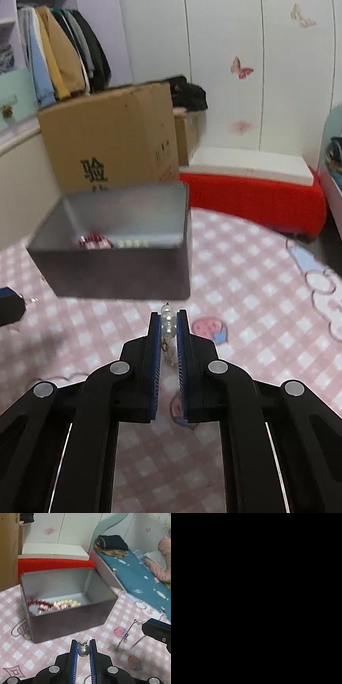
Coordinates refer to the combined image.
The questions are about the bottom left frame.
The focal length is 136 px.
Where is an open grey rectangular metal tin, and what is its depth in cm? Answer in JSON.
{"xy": [74, 616], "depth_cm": 19.4}
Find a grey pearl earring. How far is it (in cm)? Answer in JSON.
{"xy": [83, 650], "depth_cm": 12.4}
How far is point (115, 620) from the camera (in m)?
0.28
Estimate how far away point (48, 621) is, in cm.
17.3
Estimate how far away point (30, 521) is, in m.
0.96
